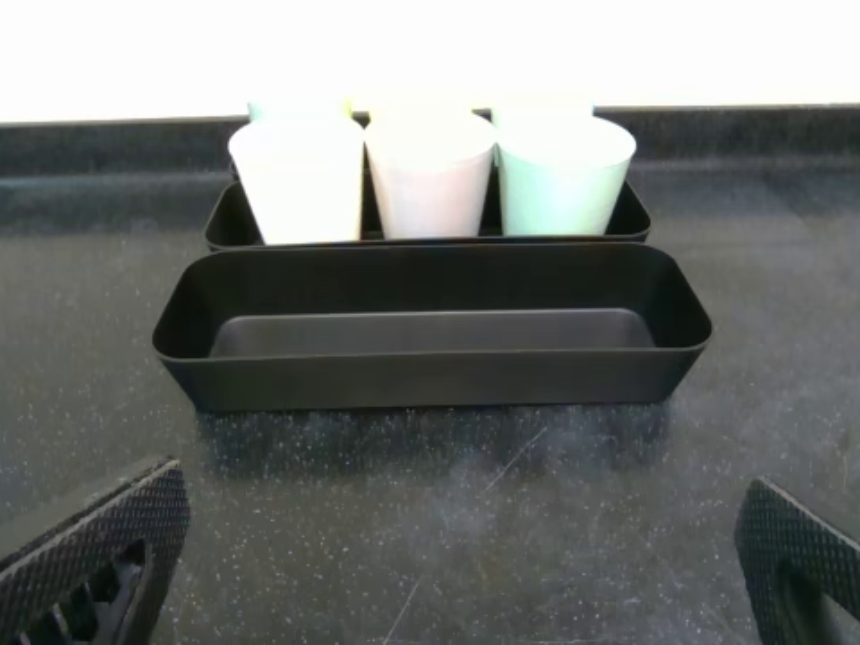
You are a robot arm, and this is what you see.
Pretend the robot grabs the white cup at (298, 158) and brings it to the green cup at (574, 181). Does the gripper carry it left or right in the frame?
right
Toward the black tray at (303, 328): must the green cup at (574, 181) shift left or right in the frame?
left
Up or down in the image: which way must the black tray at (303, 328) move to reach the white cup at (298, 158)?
up
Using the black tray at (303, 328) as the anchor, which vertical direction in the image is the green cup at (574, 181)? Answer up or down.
up
